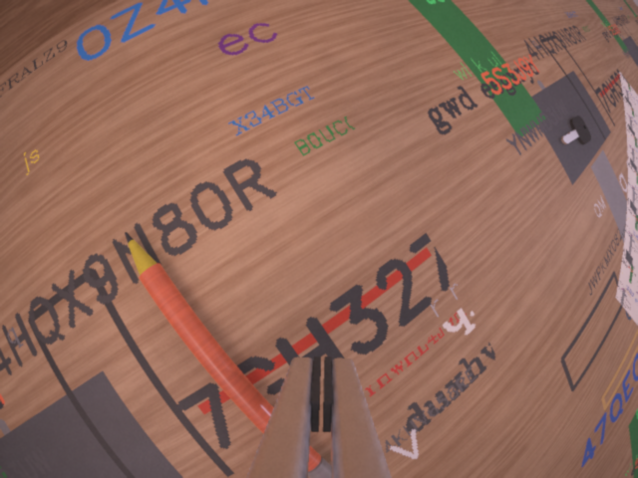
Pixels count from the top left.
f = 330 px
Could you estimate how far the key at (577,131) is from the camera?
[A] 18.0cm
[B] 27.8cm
[A]
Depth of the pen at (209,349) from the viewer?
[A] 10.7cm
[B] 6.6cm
[A]
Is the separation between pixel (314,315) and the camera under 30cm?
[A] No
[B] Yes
[B]
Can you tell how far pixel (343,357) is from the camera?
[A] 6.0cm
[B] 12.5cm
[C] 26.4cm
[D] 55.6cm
[B]
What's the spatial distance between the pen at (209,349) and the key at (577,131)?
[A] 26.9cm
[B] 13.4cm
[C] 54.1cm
[A]
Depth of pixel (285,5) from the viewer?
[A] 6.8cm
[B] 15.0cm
[B]
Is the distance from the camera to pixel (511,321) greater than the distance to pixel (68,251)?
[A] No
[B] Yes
[B]
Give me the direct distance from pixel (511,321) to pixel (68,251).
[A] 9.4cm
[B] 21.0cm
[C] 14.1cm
[B]
